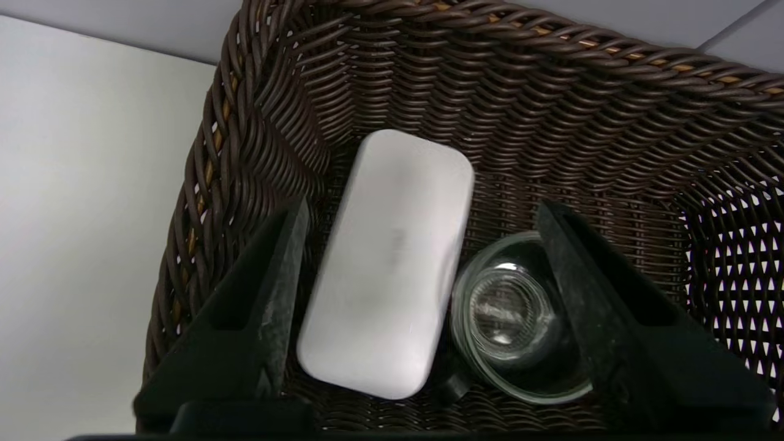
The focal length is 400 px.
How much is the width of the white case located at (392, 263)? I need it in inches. 2.6
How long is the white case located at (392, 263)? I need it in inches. 5.2
